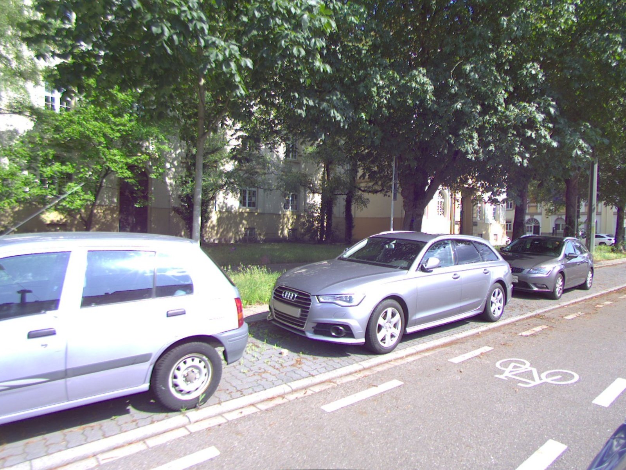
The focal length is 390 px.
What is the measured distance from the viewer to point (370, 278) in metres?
4.82

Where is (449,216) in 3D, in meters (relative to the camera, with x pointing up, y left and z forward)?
(1.62, -12.38, 34.74)

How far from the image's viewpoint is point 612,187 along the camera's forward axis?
27794 millimetres

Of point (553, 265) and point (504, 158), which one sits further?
point (553, 265)

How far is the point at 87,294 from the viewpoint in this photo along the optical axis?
3.74 metres

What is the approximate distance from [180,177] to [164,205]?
214 cm

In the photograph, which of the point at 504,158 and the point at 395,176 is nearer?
the point at 504,158

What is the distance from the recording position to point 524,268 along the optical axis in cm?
906

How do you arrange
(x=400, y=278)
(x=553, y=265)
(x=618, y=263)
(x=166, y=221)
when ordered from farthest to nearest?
(x=166, y=221) > (x=618, y=263) > (x=553, y=265) > (x=400, y=278)

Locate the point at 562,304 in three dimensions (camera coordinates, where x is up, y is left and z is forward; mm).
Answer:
(-1465, -5460, 8345)

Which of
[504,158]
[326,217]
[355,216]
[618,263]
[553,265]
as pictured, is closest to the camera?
[504,158]

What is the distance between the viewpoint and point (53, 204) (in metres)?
19.1

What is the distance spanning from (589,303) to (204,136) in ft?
29.8

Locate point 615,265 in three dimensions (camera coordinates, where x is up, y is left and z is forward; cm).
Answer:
(-136, -1407, 1768)

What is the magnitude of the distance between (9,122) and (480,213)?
37765 millimetres

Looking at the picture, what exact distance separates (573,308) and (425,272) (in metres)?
4.83

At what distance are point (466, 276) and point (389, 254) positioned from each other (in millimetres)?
1600

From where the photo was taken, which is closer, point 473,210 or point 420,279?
point 420,279

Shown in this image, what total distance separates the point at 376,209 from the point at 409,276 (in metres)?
28.3

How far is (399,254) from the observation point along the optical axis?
703 cm

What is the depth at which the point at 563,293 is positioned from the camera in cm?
913

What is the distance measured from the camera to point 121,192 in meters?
24.2

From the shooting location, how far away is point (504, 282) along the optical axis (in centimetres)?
691
